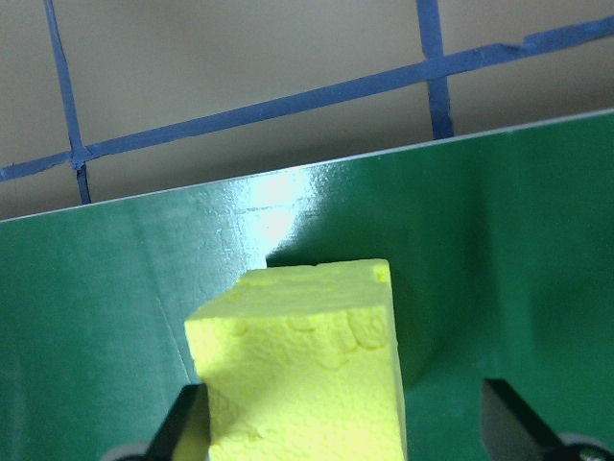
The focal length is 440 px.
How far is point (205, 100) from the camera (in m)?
0.266
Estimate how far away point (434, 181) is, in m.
0.164
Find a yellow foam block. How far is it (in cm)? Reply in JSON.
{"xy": [293, 350], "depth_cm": 13.3}
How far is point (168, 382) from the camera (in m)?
0.217
